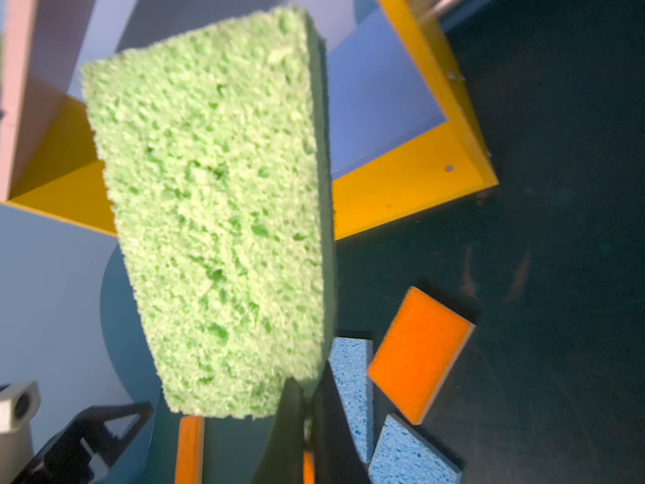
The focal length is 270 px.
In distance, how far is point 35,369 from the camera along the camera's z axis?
60.4 centimetres

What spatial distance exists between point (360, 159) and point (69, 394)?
34.04 inches

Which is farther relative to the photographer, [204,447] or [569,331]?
[204,447]

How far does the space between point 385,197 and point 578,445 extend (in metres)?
0.295

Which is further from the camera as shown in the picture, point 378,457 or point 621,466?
point 378,457

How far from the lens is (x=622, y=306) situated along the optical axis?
24.6 centimetres

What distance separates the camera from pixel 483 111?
362mm

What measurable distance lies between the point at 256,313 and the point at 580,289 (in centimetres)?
30.8

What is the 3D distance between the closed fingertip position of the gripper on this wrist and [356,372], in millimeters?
290

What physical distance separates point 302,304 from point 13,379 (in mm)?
891

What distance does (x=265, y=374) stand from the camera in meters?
0.090

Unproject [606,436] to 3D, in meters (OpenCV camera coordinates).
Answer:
(0.215, 0.138, 0.235)

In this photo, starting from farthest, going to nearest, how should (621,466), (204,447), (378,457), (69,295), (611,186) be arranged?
(69,295) > (204,447) > (378,457) > (611,186) > (621,466)

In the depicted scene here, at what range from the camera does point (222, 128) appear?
0.225ft

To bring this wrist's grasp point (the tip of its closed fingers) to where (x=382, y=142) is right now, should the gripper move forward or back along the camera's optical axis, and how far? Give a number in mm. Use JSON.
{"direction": "forward", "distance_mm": 174}

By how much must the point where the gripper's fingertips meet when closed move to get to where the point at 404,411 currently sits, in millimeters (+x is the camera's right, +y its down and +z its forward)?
(94, 124, 212)

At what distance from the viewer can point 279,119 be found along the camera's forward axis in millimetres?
65

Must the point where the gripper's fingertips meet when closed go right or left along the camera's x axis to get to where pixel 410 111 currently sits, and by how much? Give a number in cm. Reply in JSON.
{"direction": "right", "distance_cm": 9.1}

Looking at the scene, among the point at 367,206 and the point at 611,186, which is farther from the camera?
the point at 367,206

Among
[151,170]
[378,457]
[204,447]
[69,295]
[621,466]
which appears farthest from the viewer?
[69,295]

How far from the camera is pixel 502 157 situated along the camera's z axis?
334 mm

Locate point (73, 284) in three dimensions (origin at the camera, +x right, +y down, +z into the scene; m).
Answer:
(-0.668, 0.107, 0.684)

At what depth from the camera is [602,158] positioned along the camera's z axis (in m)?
0.276

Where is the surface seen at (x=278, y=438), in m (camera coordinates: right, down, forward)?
(-0.011, 0.044, 0.068)

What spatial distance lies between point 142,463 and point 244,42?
1.008 m

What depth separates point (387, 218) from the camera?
40.1 centimetres

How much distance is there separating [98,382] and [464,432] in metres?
0.842
